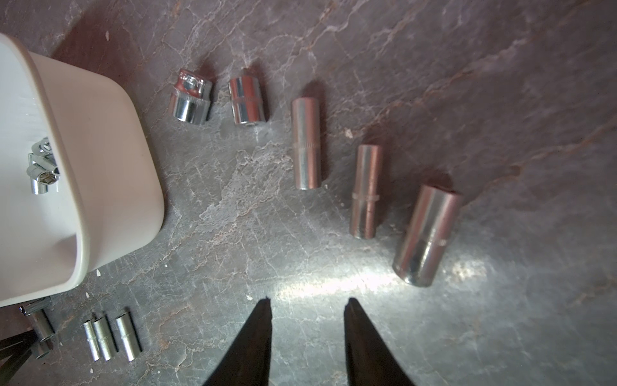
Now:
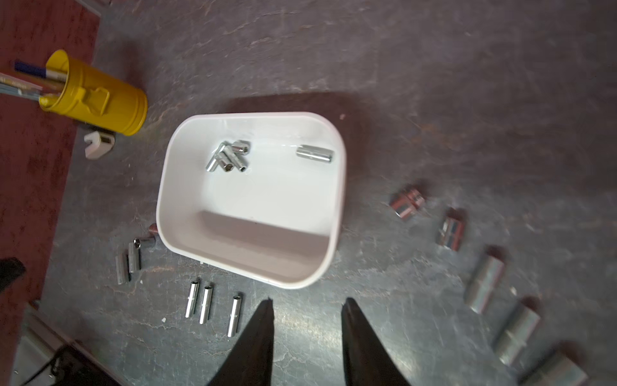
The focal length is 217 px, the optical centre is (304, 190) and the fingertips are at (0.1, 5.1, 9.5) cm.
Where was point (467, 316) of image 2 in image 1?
[315, 201]
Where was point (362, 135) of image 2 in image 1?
[132, 45]
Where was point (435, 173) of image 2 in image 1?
[214, 34]
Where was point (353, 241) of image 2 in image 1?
[181, 184]
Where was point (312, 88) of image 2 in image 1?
[70, 23]
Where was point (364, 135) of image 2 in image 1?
[133, 42]
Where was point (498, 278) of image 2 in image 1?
[316, 125]
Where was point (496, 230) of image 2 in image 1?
[300, 62]
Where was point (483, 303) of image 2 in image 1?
[308, 171]
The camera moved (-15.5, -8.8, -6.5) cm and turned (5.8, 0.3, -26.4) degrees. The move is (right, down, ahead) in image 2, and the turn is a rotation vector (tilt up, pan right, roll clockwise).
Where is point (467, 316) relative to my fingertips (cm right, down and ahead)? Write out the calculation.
Same point in image 1: (315, 201)
Lens distortion: small
Without the rotation = (315, 201) rotated by (-5.8, -0.3, 26.4) degrees = (303, 226)
Shift in x = 303 - 467 = -164 px
Pixels from centre = 303 - 304 = -1 px
Depth = (focal length · move right - pixels from centre · move ahead) / shift = (217 · (-15.5) - (-1) · (-6.5)) / (-164) = (-3363.5 - 6.5) / (-164) = -3370 / (-164) = 20.5 cm
Right of the camera ≈ 15.5 cm
Down from the camera ≈ 11.2 cm
From the fingertips = (right, down, depth) - fingertips = (15.5, 11.2, 20.5) - (0.1, 5.1, 9.5) = (15.4, 6.1, 11.0) cm
Would closing now pinch that exact spot? no
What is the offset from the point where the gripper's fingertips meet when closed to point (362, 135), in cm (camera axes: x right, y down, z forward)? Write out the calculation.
Same point in image 1: (132, 45)
Lens distortion: small
Without the rotation = (132, 45) rotated by (-5.8, -0.3, 26.4) degrees = (215, 18)
Shift in x = 215 - 362 = -147 px
Pixels from centre = 215 - 304 = -89 px
Depth = (focal length · move right - pixels from centre · move ahead) / shift = (217 · (-15.5) - (-89) · (-6.5)) / (-147) = (-3363.5 - 578.5) / (-147) = -3942 / (-147) = 26.8 cm
Right of the camera ≈ 7.1 cm
Down from the camera ≈ -6.3 cm
From the fingertips = (right, down, depth) - fingertips = (7.1, -6.3, 26.8) - (0.1, 5.1, 9.5) = (7.0, -11.4, 17.3) cm
Would closing now pinch that exact spot? no
